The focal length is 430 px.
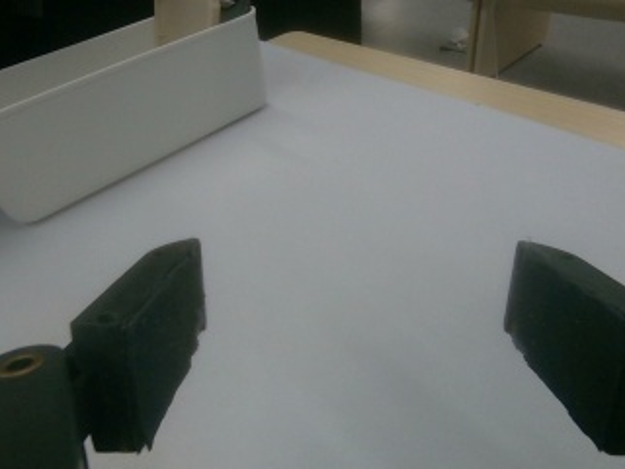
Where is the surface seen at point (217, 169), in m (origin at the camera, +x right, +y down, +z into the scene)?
(-0.084, -0.058, 0.379)

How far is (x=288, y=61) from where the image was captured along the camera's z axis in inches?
21.06

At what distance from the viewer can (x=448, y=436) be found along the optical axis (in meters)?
0.193

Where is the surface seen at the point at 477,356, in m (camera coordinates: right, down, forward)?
(0.086, 0.064, 0.219)

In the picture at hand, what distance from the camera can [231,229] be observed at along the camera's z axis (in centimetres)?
31.7

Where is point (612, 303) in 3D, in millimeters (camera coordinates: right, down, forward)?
(49, 11, 69)

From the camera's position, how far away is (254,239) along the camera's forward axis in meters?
0.305

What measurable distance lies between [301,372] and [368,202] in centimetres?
14.3

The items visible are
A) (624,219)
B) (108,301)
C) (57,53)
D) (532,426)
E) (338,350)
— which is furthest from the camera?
(57,53)

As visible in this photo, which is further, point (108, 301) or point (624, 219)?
point (624, 219)

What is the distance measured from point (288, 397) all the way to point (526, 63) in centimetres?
217.1

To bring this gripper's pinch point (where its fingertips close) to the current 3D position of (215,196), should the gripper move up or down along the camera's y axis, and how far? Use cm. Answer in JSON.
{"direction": "up", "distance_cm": 3.8}

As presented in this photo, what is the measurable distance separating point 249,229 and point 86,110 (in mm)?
165

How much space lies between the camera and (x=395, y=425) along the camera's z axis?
201mm

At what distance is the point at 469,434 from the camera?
0.632 ft

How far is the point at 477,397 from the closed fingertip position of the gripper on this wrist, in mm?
136

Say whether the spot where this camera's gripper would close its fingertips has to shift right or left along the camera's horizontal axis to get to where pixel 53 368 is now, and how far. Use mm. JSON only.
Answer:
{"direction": "left", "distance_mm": 47}

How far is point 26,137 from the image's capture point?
0.319 meters

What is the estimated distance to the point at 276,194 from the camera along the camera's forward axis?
1.113 ft

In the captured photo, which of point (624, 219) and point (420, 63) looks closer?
point (624, 219)

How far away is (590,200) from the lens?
0.287 meters

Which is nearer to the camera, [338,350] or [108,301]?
[108,301]

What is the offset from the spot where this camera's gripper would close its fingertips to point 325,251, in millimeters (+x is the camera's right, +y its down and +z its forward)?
(-2, 5, 177)

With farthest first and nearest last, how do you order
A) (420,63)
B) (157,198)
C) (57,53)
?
(420,63)
(57,53)
(157,198)

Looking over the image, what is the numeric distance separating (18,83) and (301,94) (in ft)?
0.863

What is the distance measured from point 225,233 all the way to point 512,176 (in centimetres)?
21.9

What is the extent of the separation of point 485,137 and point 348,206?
0.141 meters
